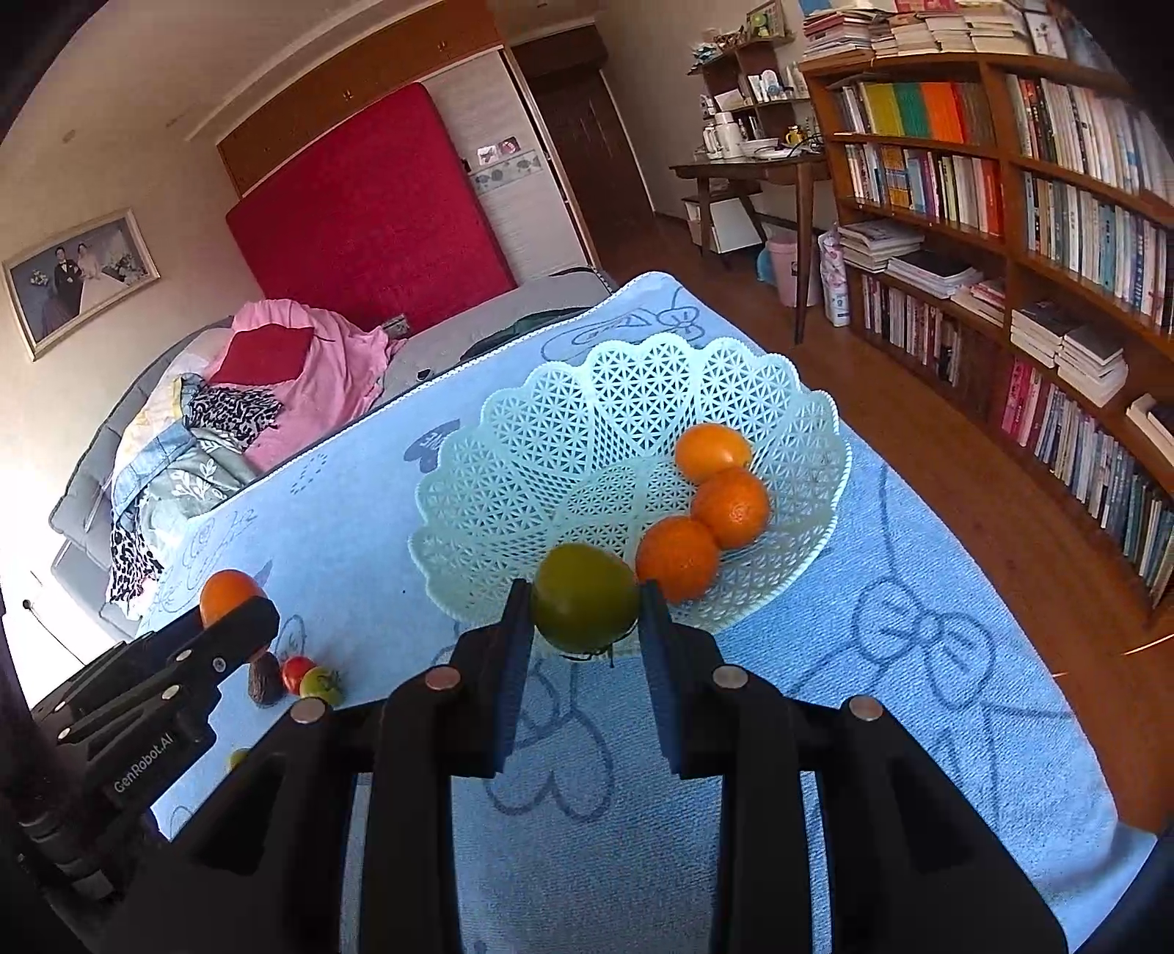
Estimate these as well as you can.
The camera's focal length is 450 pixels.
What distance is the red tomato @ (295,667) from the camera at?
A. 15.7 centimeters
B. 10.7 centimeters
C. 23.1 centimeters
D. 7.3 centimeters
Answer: C.
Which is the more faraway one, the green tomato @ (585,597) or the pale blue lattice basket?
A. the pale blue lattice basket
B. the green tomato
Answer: A.
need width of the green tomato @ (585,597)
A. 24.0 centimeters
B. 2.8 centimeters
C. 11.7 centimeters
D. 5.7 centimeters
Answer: B.
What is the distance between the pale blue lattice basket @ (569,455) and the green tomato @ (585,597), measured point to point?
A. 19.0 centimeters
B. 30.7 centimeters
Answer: A.
